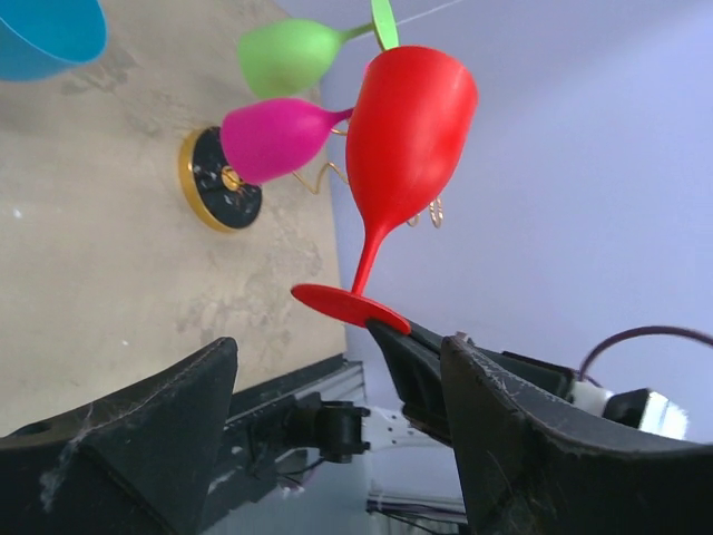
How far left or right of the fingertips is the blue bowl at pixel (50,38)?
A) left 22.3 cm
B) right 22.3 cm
A) left 22.3 cm
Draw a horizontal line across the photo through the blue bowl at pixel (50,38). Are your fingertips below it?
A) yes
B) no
A) yes
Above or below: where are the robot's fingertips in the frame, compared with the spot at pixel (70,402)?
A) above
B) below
A) above
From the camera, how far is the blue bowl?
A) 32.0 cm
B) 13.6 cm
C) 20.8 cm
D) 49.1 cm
A) 32.0 cm
